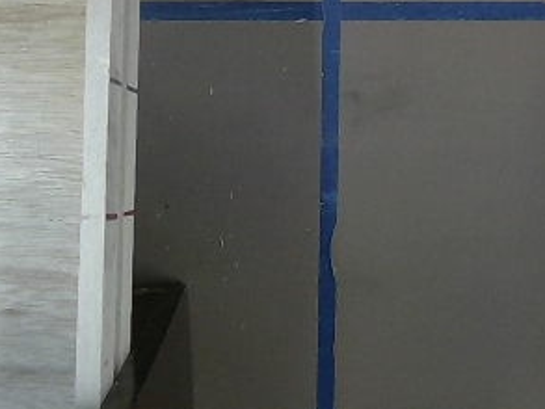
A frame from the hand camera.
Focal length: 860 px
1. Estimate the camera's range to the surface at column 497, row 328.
Its depth is about 19.6in.
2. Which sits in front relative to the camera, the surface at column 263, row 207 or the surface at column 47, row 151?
The surface at column 47, row 151 sits closer.
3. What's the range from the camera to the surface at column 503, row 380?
The depth is 19.8in.
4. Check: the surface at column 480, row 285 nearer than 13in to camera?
No.
